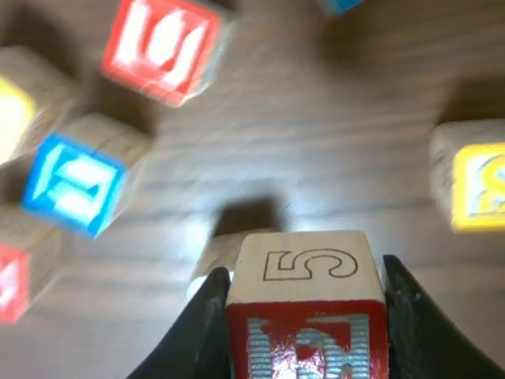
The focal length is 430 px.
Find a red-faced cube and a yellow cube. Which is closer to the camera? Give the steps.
Red-faced cube: pixel (307, 314), depth ≈ 7.7 cm
Yellow cube: pixel (3, 96), depth ≈ 14.3 cm
Depths: 7.7 < 14.3
Answer: red-faced cube
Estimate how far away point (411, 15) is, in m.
0.158
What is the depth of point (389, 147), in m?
0.173
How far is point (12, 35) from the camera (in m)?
0.167
